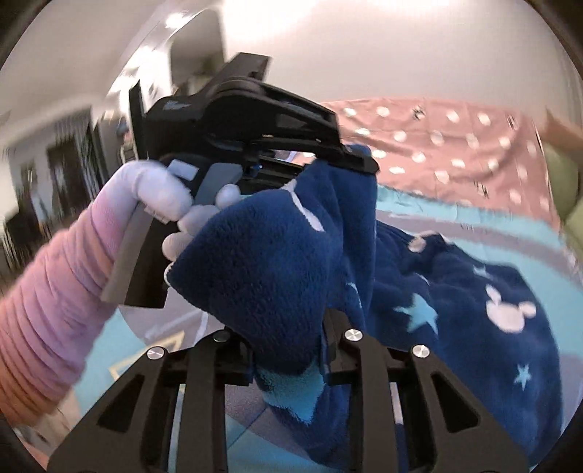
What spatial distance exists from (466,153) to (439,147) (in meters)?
0.15

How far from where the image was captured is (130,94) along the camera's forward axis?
2.48 metres

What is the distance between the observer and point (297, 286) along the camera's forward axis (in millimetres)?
80

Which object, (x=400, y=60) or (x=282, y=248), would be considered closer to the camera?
(x=282, y=248)

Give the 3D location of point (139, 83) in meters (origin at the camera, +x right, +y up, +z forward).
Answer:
(-2.338, 2.429, 2.294)

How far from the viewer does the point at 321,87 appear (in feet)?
4.09

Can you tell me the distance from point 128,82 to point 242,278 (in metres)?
4.41

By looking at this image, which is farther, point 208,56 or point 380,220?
point 208,56

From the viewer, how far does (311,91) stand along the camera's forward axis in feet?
4.24

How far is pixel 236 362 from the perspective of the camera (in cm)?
7.2

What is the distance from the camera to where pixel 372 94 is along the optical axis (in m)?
1.09

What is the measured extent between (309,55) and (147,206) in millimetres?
1648

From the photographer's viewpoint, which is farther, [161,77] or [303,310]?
[161,77]

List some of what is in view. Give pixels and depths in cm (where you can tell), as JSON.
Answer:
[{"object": "fleece", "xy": [262, 277], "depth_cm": 7.7}, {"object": "striped cover", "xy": [473, 218], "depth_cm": 58.6}, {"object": "pink sleeve", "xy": [54, 291]}]

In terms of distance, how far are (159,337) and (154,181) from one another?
261mm

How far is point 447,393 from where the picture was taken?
4.7 centimetres

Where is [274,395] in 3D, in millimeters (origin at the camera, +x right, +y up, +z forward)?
(-7, -78, 91)

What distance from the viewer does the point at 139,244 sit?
0.11 metres
